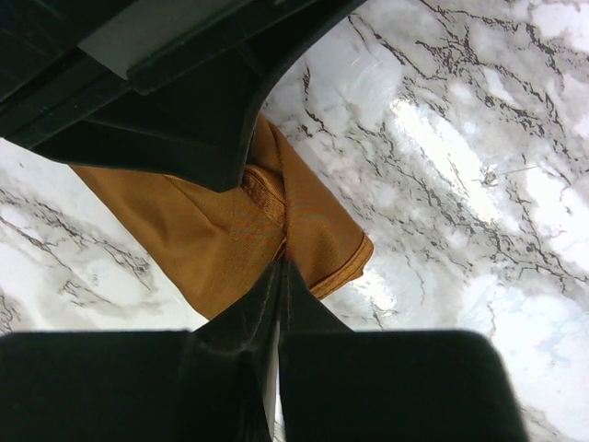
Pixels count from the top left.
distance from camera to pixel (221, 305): 16.7 cm
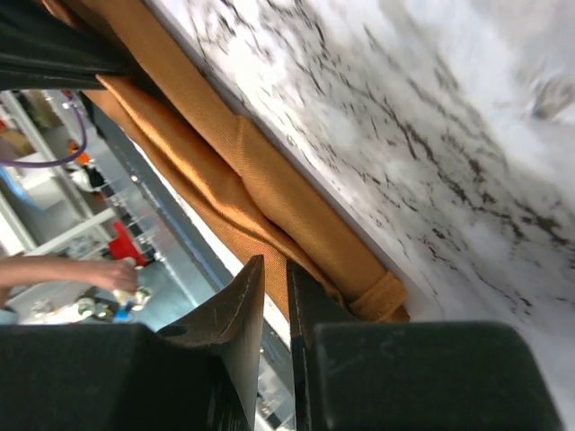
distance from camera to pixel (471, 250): 7.6 cm
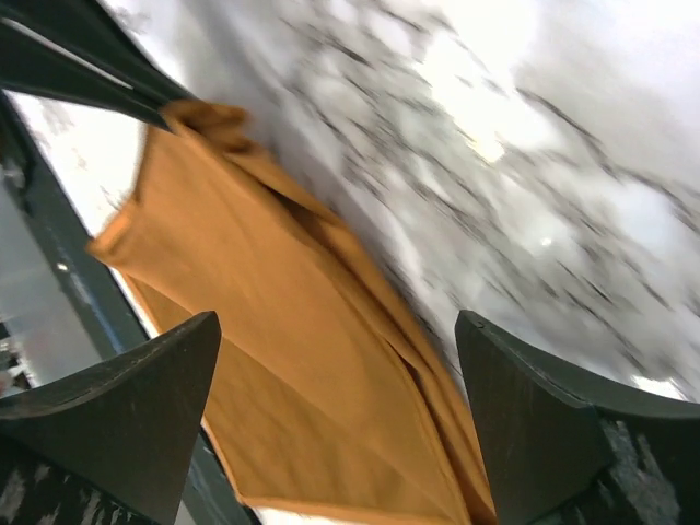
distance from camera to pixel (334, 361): 21.2 cm
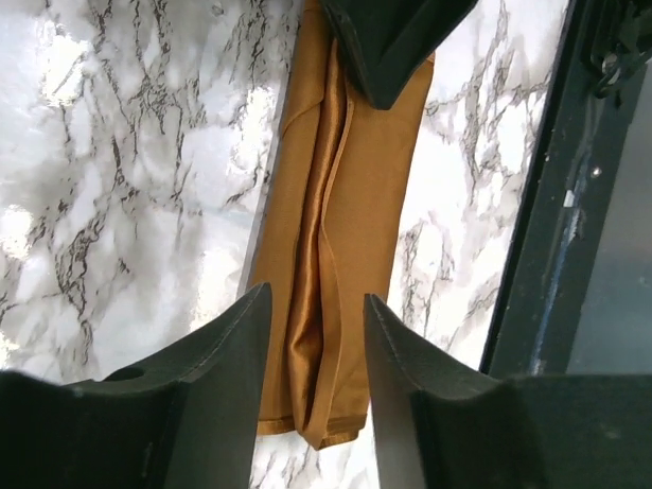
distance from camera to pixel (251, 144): 22.2 cm
